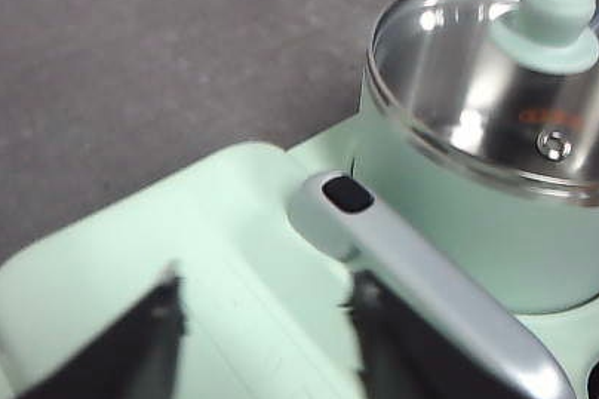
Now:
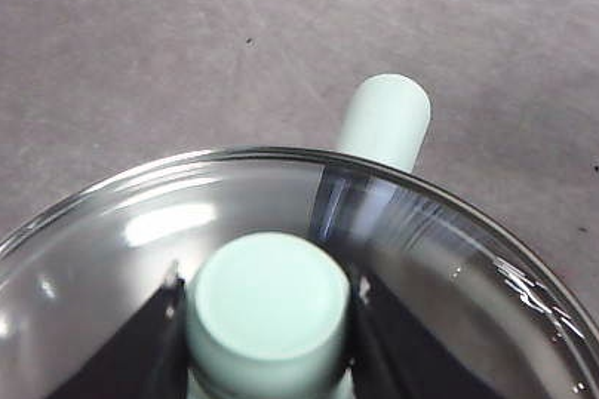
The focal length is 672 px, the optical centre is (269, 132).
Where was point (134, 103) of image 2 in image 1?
hidden
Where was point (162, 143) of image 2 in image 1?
hidden
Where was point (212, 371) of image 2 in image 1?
[535, 6]
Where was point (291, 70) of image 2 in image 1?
hidden
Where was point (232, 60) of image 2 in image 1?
out of view
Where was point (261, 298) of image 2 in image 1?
out of view
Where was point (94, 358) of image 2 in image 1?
on the gripper
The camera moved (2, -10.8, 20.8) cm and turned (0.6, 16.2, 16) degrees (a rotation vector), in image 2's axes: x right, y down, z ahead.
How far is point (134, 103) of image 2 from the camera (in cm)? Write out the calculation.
Same point in image 1: hidden, so can't triangulate
Depth ~ 43.7 cm
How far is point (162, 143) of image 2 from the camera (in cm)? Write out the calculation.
Same point in image 1: hidden, so can't triangulate
Depth ~ 41.0 cm
